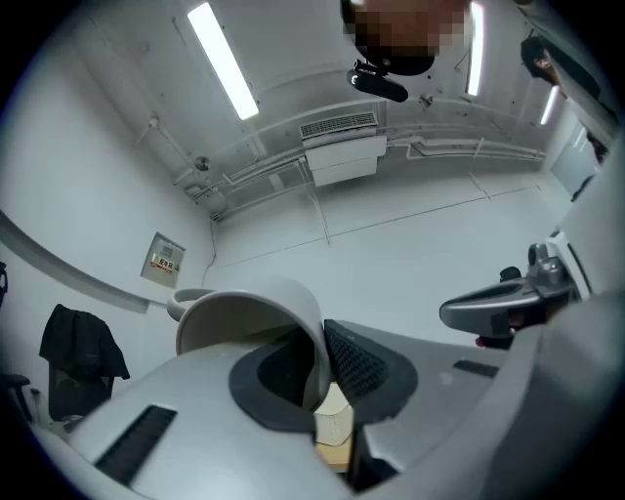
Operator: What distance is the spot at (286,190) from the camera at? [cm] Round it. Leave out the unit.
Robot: 211
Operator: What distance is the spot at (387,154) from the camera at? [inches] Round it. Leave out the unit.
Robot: 66
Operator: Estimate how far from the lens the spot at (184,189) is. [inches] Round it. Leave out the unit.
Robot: 66
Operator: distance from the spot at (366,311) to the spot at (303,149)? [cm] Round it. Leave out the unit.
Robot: 198
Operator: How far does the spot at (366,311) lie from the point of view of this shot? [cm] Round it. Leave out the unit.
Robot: 125
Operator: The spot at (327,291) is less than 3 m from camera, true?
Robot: yes
